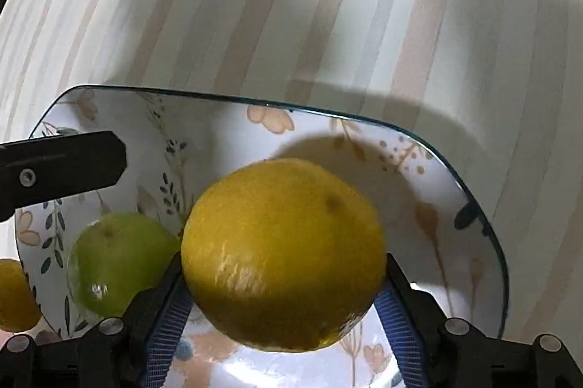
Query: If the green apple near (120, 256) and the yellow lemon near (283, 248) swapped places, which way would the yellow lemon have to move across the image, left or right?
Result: left
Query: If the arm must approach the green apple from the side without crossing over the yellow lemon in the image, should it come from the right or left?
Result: left
